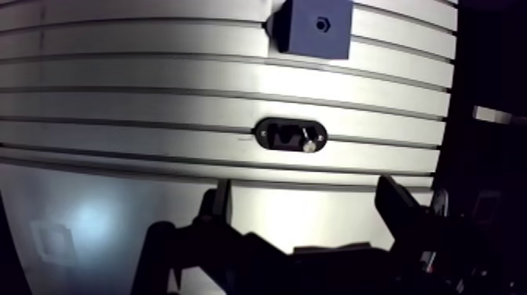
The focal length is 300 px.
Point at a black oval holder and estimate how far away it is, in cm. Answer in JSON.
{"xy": [270, 133], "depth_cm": 41.4}
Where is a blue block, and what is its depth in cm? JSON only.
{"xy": [310, 40], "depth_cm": 32.7}
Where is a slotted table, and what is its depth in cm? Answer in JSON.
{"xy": [141, 78], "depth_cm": 39.6}
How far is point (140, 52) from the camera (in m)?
0.39
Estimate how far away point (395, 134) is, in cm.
43.7
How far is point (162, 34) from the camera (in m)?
0.38
